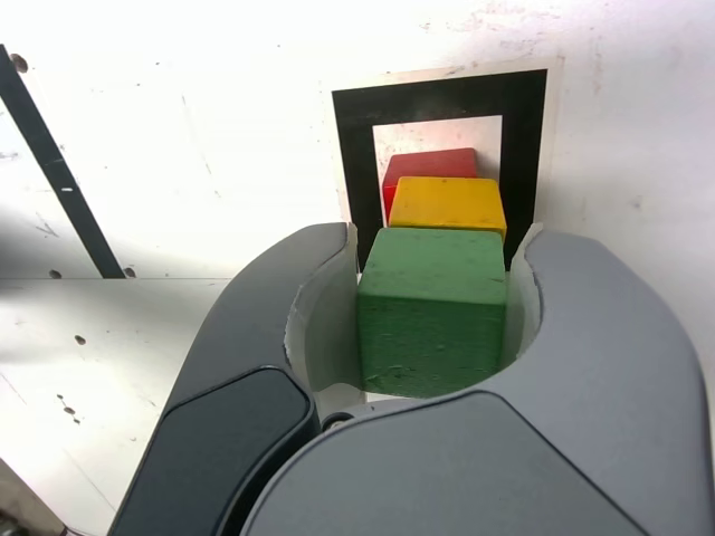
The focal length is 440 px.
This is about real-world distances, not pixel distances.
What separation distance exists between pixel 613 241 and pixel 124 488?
557 mm

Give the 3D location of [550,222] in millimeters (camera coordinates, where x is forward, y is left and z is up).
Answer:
(228, -103, 24)

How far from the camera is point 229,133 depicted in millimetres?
231

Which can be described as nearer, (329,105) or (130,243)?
(329,105)

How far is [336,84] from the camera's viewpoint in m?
0.208

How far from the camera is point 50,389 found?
40.8 cm

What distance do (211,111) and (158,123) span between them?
0.110ft

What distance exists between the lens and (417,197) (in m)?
0.169

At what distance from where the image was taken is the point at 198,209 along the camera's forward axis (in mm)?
263

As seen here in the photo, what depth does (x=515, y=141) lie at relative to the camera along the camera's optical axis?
0.208m

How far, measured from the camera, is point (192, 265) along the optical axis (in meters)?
0.289

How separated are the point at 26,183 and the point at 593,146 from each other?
0.329 meters

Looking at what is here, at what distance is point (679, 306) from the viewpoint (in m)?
0.241

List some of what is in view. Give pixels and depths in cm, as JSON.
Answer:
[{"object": "red cube", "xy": [425, 169], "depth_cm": 20.3}, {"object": "green cube", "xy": [432, 307], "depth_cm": 11.2}, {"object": "yellow cube", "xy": [446, 204], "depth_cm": 16.2}]

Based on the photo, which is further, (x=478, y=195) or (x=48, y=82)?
(x=48, y=82)

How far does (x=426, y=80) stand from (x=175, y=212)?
0.544ft

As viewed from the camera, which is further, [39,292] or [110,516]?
[110,516]

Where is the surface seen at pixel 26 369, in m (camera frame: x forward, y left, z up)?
(0.397, 0.301, -0.092)
